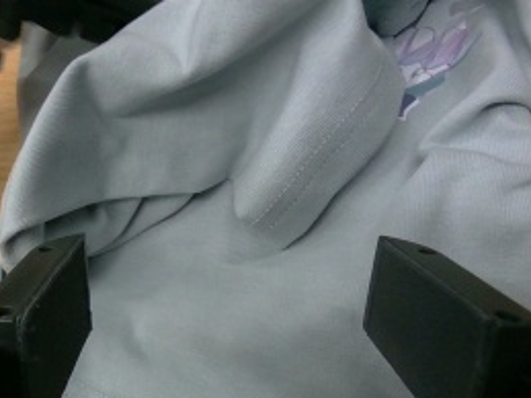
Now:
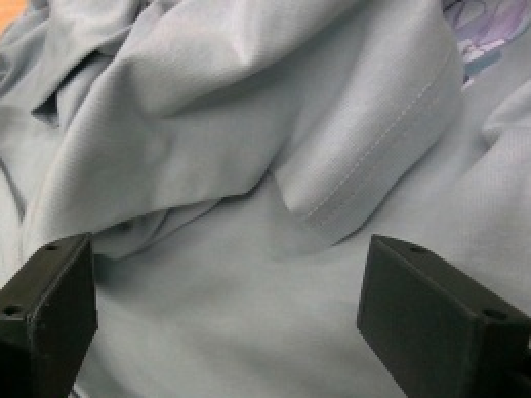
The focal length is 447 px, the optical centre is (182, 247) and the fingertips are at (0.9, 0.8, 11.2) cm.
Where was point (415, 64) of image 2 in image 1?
[345, 81]
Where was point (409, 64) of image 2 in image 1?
[340, 81]
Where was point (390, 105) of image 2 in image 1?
[325, 119]
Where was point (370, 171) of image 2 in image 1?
[311, 179]
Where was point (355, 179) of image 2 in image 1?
[297, 187]
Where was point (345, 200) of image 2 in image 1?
[289, 206]
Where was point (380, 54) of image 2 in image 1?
[313, 71]
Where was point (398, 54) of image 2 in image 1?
[330, 72]
